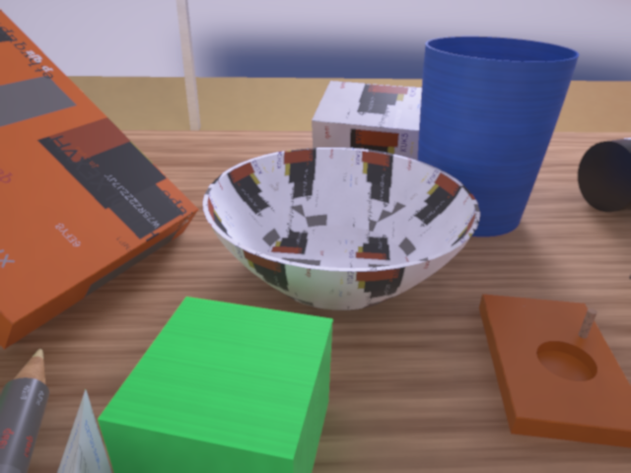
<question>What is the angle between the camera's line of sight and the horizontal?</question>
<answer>Roughly 30°.</answer>
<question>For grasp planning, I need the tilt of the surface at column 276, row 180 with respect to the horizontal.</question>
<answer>Roughly 58°.</answer>
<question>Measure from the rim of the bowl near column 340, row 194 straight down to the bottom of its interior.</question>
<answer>Roughly 4.5cm.</answer>
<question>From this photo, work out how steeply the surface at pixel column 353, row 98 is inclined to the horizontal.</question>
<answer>Roughly 13°.</answer>
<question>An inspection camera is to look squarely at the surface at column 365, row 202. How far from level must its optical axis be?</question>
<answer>Roughly 38°.</answer>
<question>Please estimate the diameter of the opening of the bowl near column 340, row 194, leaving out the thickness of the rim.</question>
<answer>Roughly 15.1cm.</answer>
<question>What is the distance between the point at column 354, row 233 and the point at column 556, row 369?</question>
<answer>Roughly 15.1cm.</answer>
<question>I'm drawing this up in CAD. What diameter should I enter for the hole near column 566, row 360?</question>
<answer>Roughly 2.6cm.</answer>
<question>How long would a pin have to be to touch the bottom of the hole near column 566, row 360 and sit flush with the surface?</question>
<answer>Roughly 0.6cm.</answer>
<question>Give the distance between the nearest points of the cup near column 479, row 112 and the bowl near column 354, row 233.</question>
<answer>Roughly 1.0cm.</answer>
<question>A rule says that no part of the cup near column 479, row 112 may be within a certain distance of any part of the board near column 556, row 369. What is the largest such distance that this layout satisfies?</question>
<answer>Roughly 8.0cm.</answer>
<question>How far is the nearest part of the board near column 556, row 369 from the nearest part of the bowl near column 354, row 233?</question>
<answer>Roughly 2.8cm.</answer>
